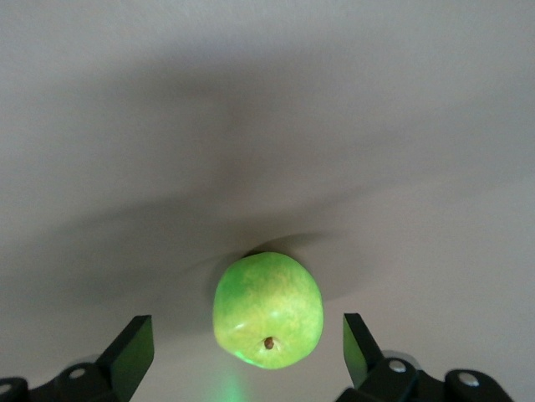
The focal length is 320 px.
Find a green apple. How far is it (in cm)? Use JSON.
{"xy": [268, 307], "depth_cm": 21.6}
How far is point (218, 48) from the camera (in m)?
0.184
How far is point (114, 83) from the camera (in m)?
0.189
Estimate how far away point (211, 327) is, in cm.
30.7
